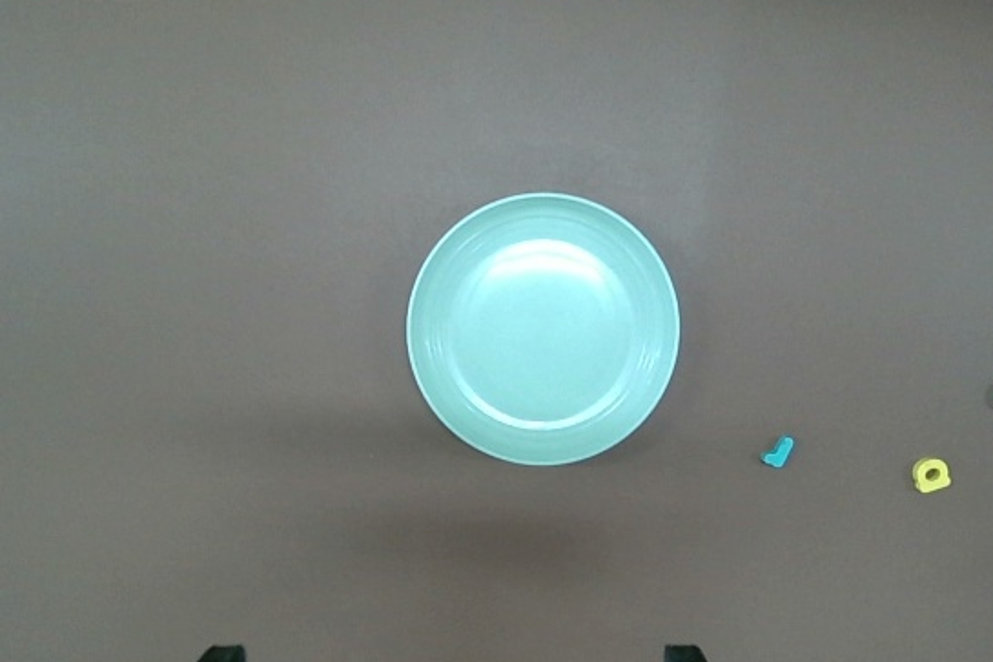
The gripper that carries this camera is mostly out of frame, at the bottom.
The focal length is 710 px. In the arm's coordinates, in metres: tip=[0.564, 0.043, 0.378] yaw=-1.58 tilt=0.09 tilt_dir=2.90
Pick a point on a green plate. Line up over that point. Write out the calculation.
Green plate: at (542, 316)
Spot straight below the gripper: (497, 388)
Error right in the picture ≈ 0.034 m
Error up in the picture ≈ 0.054 m
Picture right, in the arm's axes = (cos(yaw), sin(yaw)) = (cos(-1.58), sin(-1.58)) = (-0.009, -1.000)
Picture up, in the arm's axes = (-sin(yaw), cos(yaw)) = (1.000, -0.009)
Move = error right × picture right + error up × picture up = 0.034 × (-0.009, -1.000) + 0.054 × (1.000, -0.009) = (0.054, -0.034) m
Target = tip + move = (0.564, 0.043) + (0.054, -0.034) = (0.618, 0.009) m
Distance to move = √(0.054² + (-0.034)²) = 0.064 m
Lined up to begin with (within 0.02 m)? 0.064 ≥ 0.02, so no
